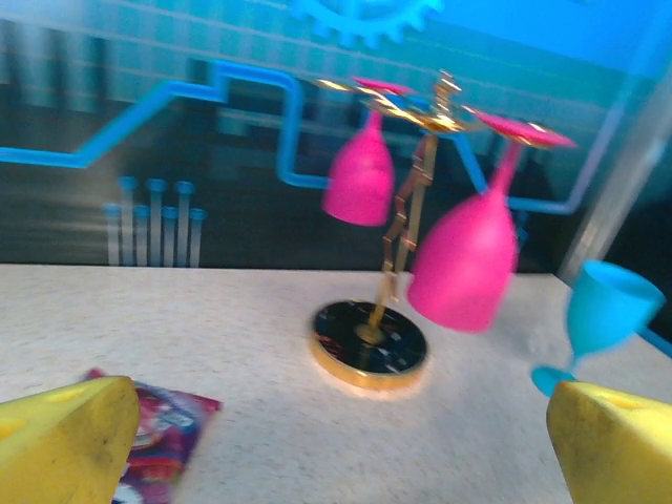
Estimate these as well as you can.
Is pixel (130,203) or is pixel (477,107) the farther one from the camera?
pixel (477,107)
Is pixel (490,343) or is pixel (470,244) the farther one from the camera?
pixel (490,343)
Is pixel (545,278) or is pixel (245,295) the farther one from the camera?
pixel (545,278)
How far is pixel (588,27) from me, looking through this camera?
roughly 64 centimetres
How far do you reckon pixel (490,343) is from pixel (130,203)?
roughly 55 centimetres
